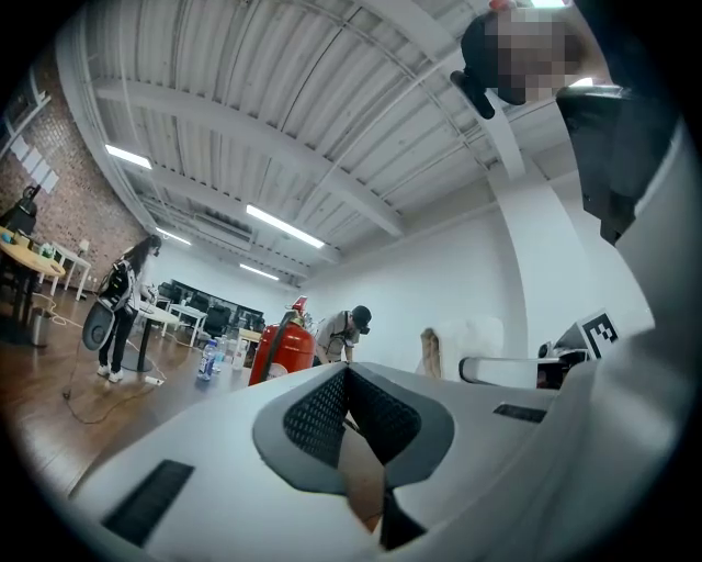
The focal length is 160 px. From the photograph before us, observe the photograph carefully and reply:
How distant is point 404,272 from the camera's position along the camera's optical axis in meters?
2.368

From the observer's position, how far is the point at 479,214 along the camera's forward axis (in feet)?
5.367

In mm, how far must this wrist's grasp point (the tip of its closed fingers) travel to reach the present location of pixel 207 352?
986

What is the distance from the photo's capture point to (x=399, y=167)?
1753mm

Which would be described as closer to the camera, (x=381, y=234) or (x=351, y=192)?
(x=351, y=192)

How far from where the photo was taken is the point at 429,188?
1.933m

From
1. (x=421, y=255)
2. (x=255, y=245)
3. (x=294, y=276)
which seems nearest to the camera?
(x=421, y=255)

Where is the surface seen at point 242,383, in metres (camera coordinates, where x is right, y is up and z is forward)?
(-0.615, -0.605, 0.766)

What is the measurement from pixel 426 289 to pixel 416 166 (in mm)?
1540

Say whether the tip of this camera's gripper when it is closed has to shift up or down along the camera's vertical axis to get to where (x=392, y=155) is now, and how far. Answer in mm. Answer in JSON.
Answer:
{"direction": "up", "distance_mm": 1494}

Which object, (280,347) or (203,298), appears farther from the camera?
(203,298)

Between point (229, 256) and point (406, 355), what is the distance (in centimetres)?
527.1

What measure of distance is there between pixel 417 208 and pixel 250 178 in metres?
2.653

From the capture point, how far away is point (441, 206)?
1.994m

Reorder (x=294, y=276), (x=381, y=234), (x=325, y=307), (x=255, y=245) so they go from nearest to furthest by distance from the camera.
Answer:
(x=381, y=234)
(x=325, y=307)
(x=255, y=245)
(x=294, y=276)

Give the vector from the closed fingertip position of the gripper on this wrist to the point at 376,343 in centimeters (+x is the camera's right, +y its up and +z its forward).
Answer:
(40.3, -90.4, 225.9)

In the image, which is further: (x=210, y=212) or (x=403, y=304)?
(x=210, y=212)

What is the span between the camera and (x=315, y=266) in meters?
5.045

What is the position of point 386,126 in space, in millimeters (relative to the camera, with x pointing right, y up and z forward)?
(384, 1574, 1324)

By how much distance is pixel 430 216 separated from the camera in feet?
6.883

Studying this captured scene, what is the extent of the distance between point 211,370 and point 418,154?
2.596 metres

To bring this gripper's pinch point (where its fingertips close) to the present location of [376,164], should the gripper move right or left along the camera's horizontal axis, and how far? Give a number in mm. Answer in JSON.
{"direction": "right", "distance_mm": 328}

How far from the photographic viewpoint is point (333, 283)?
381.6 cm

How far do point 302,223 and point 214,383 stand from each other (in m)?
3.101

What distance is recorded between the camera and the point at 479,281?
1.501 meters

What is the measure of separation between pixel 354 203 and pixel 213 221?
11.033ft

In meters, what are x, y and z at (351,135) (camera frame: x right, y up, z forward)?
(0.024, 1.577, 1.476)
